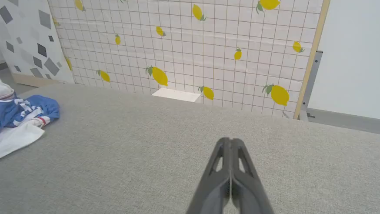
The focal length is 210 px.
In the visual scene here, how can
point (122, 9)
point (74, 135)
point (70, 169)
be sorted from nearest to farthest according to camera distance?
1. point (70, 169)
2. point (74, 135)
3. point (122, 9)

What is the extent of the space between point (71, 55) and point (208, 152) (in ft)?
3.89

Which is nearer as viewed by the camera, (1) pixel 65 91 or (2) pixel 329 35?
(1) pixel 65 91

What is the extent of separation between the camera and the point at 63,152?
14.13 inches

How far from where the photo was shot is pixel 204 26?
0.91 metres

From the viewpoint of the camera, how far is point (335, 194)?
0.26m

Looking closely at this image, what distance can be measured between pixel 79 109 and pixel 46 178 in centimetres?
19.4

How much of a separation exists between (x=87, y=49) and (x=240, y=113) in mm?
1021

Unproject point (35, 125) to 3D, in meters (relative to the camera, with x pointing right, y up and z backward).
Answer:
(-0.265, -0.033, -0.407)

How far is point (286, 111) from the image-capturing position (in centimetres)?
92.3

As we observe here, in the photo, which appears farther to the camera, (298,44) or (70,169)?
(298,44)

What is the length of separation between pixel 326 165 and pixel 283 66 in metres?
0.62

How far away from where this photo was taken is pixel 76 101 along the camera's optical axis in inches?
20.85

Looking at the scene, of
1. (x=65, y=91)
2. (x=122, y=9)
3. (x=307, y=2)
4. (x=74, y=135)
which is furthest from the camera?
(x=122, y=9)

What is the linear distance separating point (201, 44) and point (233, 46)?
0.14 m

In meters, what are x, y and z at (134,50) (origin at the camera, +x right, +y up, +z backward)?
(-0.260, 0.268, -1.102)

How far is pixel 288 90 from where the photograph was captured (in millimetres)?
880

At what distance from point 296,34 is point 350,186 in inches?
26.35

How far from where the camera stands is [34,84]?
59.10 inches

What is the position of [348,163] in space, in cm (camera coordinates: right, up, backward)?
(25.5, -9.1, -30.5)

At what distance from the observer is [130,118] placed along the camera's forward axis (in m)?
0.44

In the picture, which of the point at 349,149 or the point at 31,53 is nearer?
the point at 349,149

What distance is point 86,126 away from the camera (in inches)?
16.70
